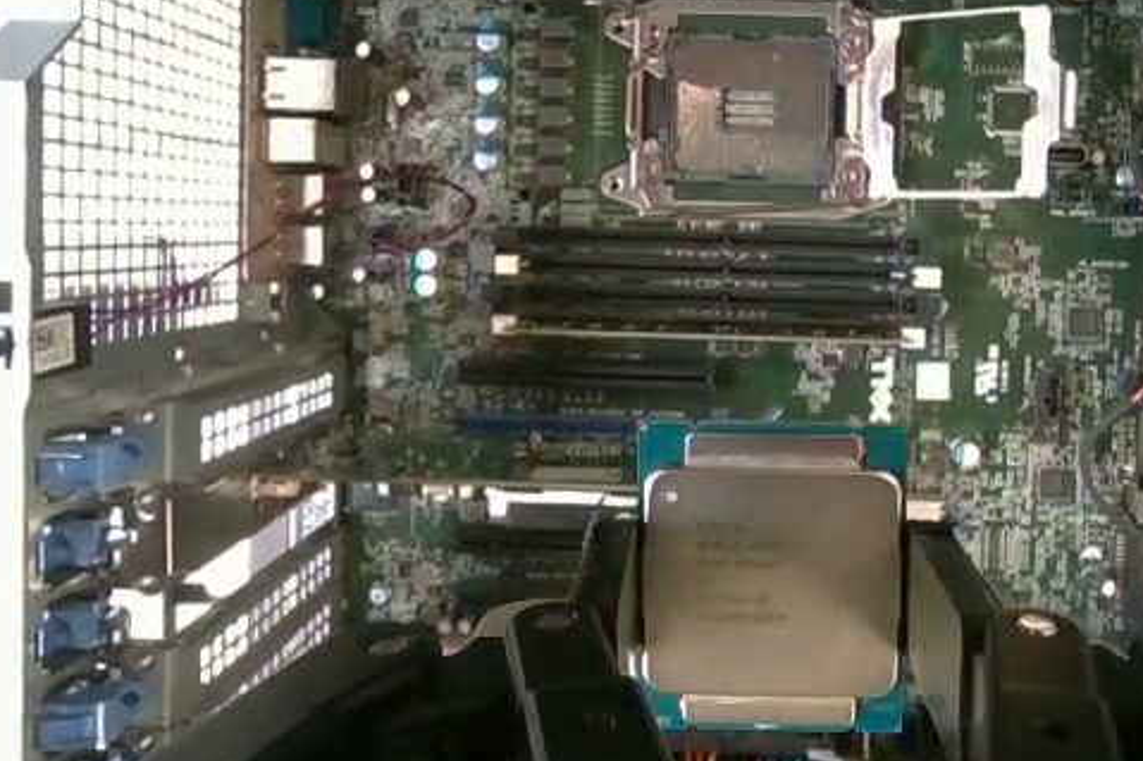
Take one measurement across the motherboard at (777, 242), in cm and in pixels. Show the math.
True span ≈ 28.7 cm
Endpoints: (335, 238), (1141, 246)
Apparent span = √((1141 − 335)² + (246 − 238)²) = 806 px
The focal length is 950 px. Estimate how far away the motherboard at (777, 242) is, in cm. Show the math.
Depth = focal length × true span ÷ apparent span = 950 × 28.7 ÷ 806 = 33.8 cm
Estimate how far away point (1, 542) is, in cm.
19.1
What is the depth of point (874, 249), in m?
0.331
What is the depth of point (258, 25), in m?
0.307
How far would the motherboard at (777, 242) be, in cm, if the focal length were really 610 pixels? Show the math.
Depth = focal length × true span ÷ apparent span = 610 × 28.7 ÷ 806 = 21.7 cm
